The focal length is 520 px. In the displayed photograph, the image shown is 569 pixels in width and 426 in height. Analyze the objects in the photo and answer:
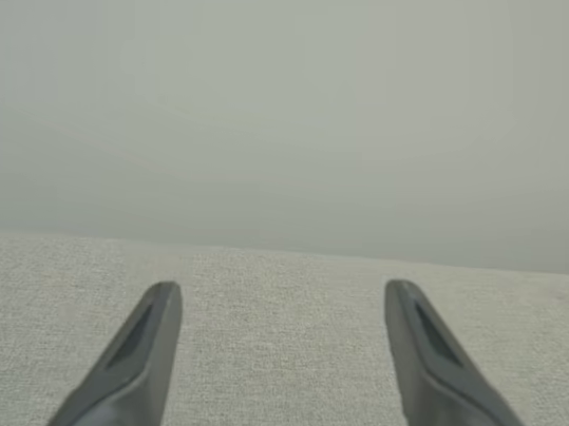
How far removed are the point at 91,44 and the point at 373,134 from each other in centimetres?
33.9

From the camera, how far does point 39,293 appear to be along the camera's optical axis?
1.045 feet

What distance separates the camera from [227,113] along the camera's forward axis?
24.22 inches

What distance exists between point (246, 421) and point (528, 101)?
0.563 metres

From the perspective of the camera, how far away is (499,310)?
397 millimetres

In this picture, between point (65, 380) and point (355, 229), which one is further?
point (355, 229)

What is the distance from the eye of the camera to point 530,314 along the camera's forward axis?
400mm

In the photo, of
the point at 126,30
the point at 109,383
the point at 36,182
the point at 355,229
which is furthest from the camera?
the point at 355,229

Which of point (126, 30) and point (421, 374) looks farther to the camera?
point (126, 30)

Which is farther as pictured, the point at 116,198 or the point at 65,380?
the point at 116,198

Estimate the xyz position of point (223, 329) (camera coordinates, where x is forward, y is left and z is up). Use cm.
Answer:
(31.2, 3.8, -7.2)

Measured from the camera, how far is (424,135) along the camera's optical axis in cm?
65.5

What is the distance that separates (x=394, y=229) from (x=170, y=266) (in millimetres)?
406

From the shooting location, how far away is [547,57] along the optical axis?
628 millimetres

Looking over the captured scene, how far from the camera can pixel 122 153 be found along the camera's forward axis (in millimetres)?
622

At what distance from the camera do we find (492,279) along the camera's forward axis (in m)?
0.458

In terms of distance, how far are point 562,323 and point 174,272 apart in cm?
29.7

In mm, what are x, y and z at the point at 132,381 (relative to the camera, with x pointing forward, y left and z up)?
(75, 23, -25)

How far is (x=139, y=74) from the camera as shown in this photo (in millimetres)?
584

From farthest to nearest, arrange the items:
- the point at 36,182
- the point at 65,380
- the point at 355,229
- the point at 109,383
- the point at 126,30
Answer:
the point at 355,229
the point at 36,182
the point at 126,30
the point at 65,380
the point at 109,383

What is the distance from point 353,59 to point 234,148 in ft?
0.556

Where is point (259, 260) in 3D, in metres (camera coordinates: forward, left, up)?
(0.415, 0.021, -0.039)

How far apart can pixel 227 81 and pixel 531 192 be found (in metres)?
0.429
